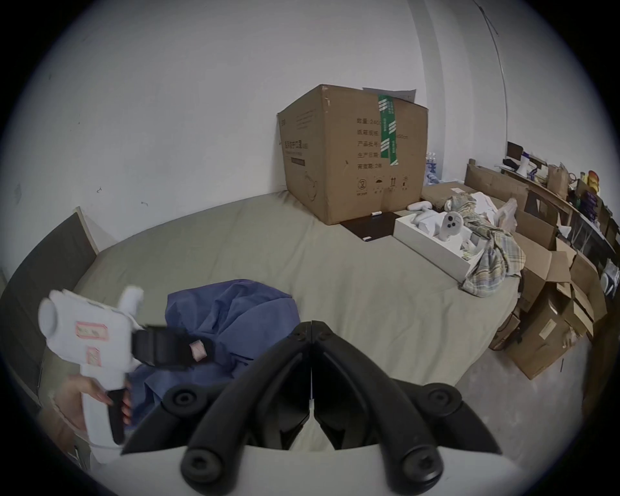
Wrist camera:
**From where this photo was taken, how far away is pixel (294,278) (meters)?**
0.441 meters

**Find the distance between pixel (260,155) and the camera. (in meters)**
0.984 meters

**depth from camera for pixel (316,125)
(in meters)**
0.528 meters

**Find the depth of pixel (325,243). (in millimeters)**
565 millimeters

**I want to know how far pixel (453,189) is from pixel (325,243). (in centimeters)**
95.0 centimeters

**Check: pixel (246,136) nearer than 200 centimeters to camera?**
yes

